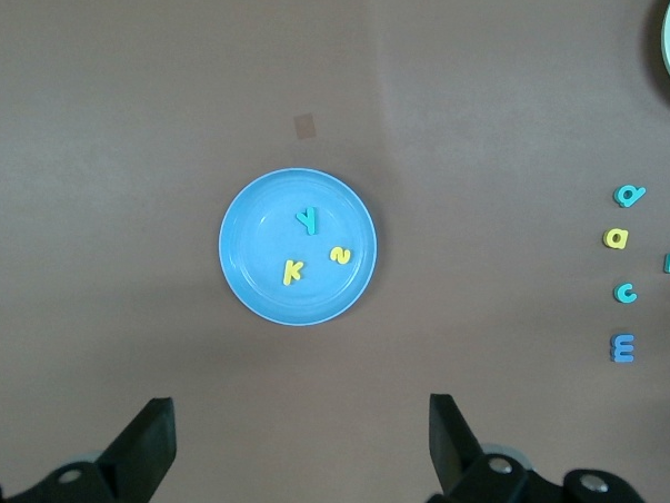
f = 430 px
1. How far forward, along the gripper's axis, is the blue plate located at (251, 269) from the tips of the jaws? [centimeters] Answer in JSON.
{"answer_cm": 39.7}
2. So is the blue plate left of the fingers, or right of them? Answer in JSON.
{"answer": "left"}
